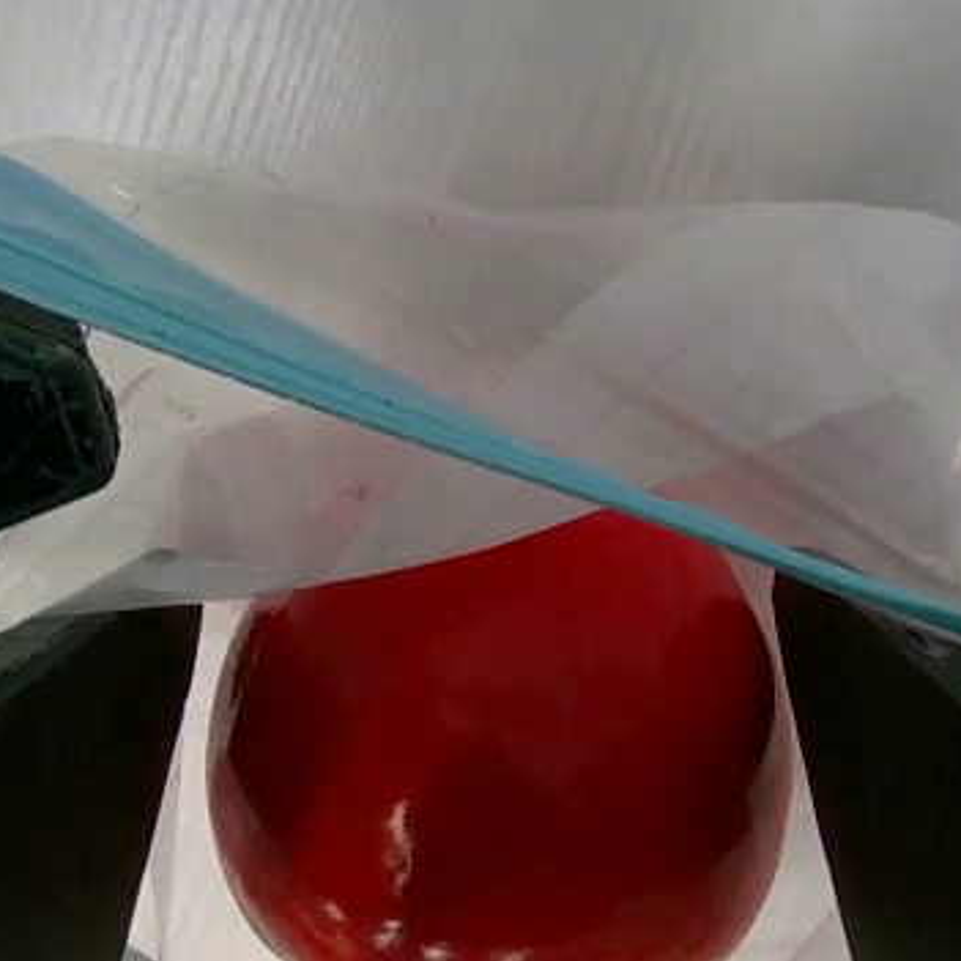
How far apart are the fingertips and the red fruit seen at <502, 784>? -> 3.8 centimetres
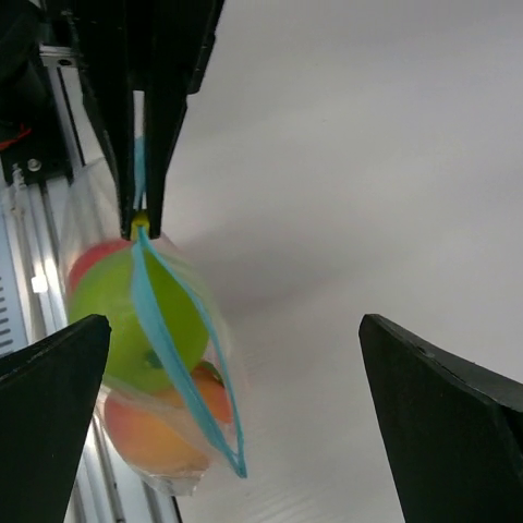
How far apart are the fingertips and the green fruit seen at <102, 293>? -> 9.7 centimetres
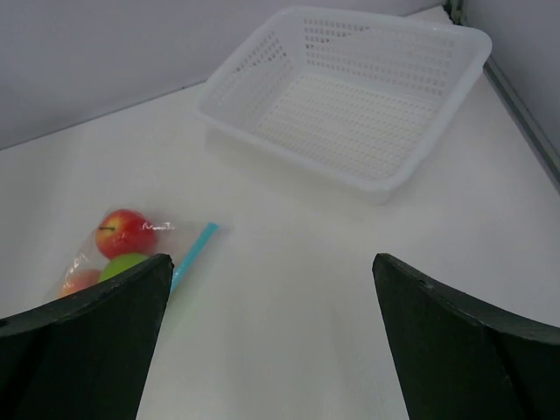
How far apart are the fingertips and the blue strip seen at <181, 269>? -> 34.2 centimetres
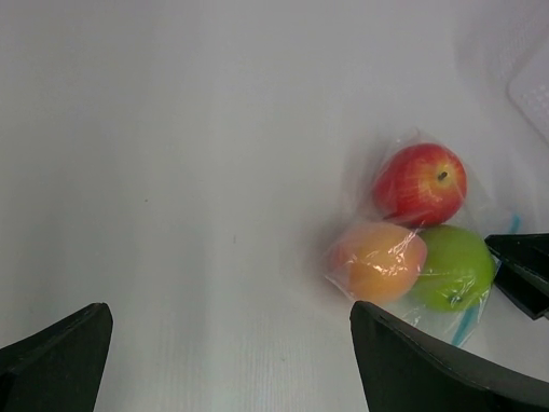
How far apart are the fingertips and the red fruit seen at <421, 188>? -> 30.2 centimetres
